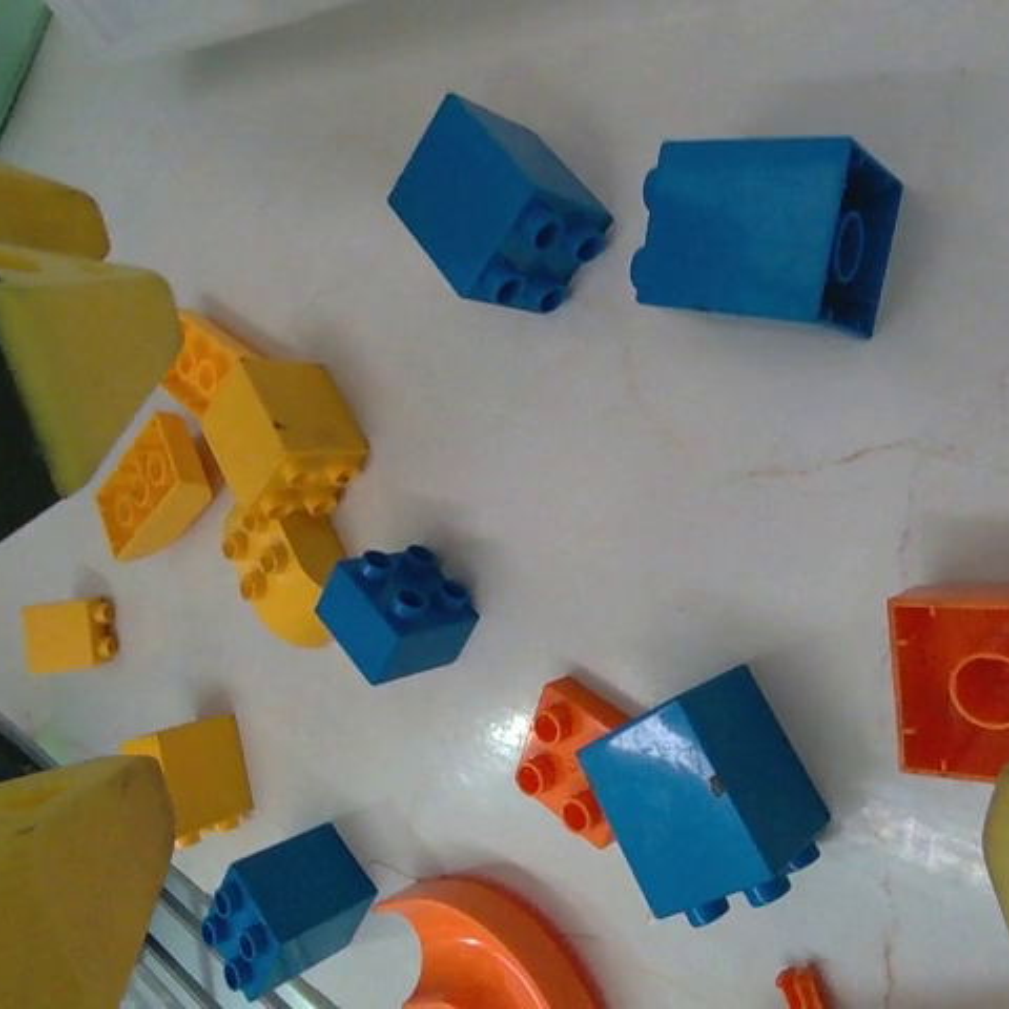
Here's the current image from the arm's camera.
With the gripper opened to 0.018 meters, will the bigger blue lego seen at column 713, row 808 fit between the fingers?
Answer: nope
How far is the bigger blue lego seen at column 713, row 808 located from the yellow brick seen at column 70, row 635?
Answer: 0.331 meters
